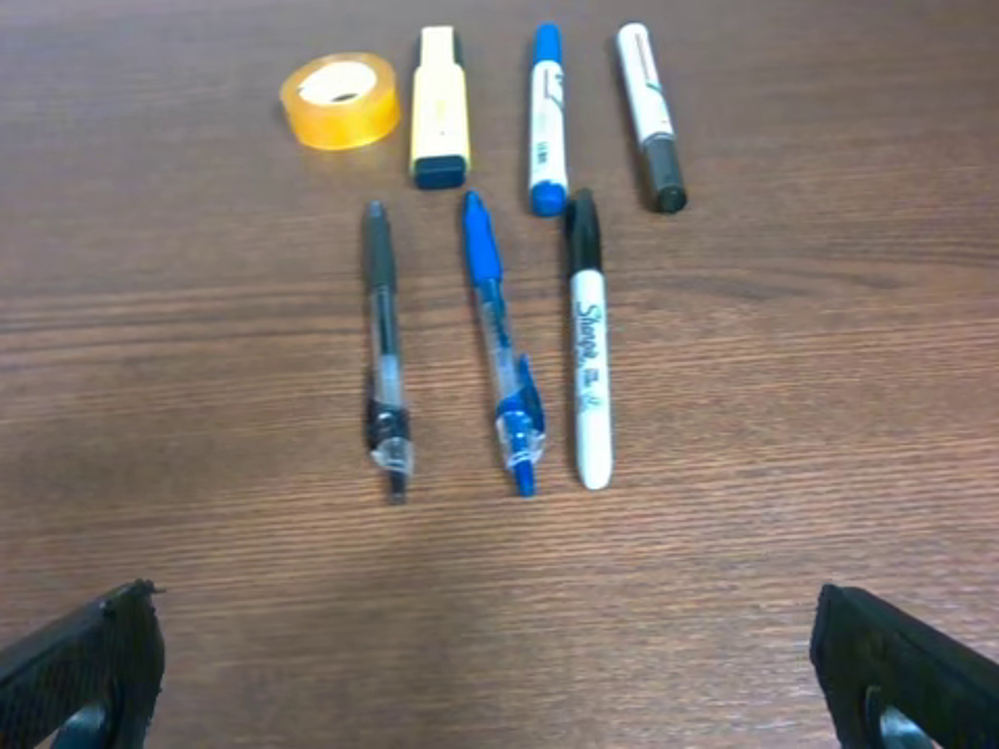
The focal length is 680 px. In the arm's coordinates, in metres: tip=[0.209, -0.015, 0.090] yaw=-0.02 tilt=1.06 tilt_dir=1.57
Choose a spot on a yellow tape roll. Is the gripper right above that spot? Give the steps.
Yellow tape roll: at (338, 102)
Where the gripper would land: (507, 732)
Error right in the image ≈ -0.078 m
Error up in the image ≈ 0.259 m
Image right, in the arm's axes = (cos(yaw), sin(yaw)) = (cos(-0.02), sin(-0.02)) = (1.000, -0.020)
Image up, in the arm's axes = (-sin(yaw), cos(yaw)) = (0.020, 1.000)
Move = error right * image right + error up * image up = -0.078 * (1.000, -0.020) + 0.259 * (0.020, 1.000) = (-0.073, 0.261) m
Target = tip + move = (0.209, -0.015) + (-0.073, 0.261) = (0.136, 0.246) m
Length of the move = sqrt((-0.073)^2 + 0.261^2) = 0.271 m
Lined up (within 0.02 m)? 0.271 >= 0.02, so no
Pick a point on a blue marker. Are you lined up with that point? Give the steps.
Blue marker: at (546, 119)
Where the gripper would land: (507, 732)
Error right in the image ≈ 0.019 m
Error up in the image ≈ 0.247 m
Image right, in the arm's axes = (cos(yaw), sin(yaw)) = (cos(-0.02), sin(-0.02)) = (1.000, -0.020)
Image up, in the arm's axes = (-sin(yaw), cos(yaw)) = (0.020, 1.000)
Move = error right * image right + error up * image up = 0.019 * (1.000, -0.020) + 0.247 * (0.020, 1.000) = (0.024, 0.247) m
Target = tip + move = (0.209, -0.015) + (0.024, 0.247) = (0.233, 0.232) m
Length of the move = sqrt(0.024^2 + 0.247^2) = 0.248 m
Lined up (within 0.02 m)? 0.248 >= 0.02, so no
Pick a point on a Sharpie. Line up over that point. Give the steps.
Sharpie: at (585, 342)
Where the gripper would land: (507, 732)
Error right in the image ≈ 0.028 m
Error up in the image ≈ 0.122 m
Image right, in the arm's axes = (cos(yaw), sin(yaw)) = (cos(-0.02), sin(-0.02)) = (1.000, -0.020)
Image up, in the arm's axes = (-sin(yaw), cos(yaw)) = (0.020, 1.000)
Move = error right * image right + error up * image up = 0.028 * (1.000, -0.020) + 0.122 * (0.020, 1.000) = (0.030, 0.121) m
Target = tip + move = (0.209, -0.015) + (0.030, 0.121) = (0.239, 0.106) m
Length of the move = sqrt(0.030^2 + 0.121^2) = 0.125 m
Already lined up (within 0.02 m)? 0.125 >= 0.02, so no
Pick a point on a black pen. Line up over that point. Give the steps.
Black pen: at (381, 342)
Where the gripper would land: (507, 732)
Error right in the image ≈ -0.046 m
Error up in the image ≈ 0.126 m
Image right, in the arm's axes = (cos(yaw), sin(yaw)) = (cos(-0.02), sin(-0.02)) = (1.000, -0.020)
Image up, in the arm's axes = (-sin(yaw), cos(yaw)) = (0.020, 1.000)
Move = error right * image right + error up * image up = -0.046 * (1.000, -0.020) + 0.126 * (0.020, 1.000) = (-0.043, 0.127) m
Target = tip + move = (0.209, -0.015) + (-0.043, 0.127) = (0.166, 0.112) m
Length of the move = sqrt((-0.043)^2 + 0.127^2) = 0.134 m
Already lined up (within 0.02 m)? 0.134 >= 0.02, so no
